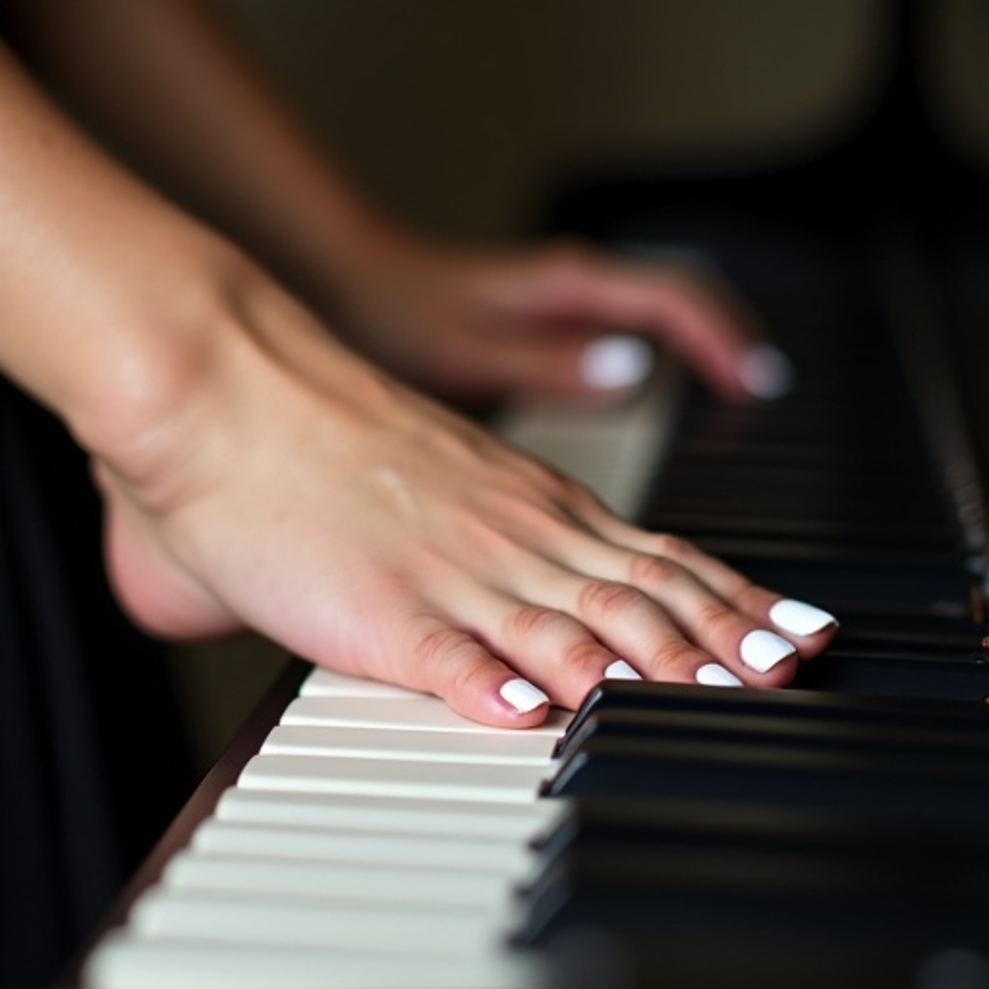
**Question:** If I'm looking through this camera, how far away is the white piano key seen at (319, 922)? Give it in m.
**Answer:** roughly 0.38 m

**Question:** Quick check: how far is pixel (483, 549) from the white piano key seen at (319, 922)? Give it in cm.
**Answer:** roughly 14 cm

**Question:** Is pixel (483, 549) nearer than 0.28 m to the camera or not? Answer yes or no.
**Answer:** no

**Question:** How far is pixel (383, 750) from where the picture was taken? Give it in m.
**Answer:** roughly 0.45 m

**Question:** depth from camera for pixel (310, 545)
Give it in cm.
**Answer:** roughly 51 cm

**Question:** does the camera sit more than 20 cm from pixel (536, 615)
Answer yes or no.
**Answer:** yes

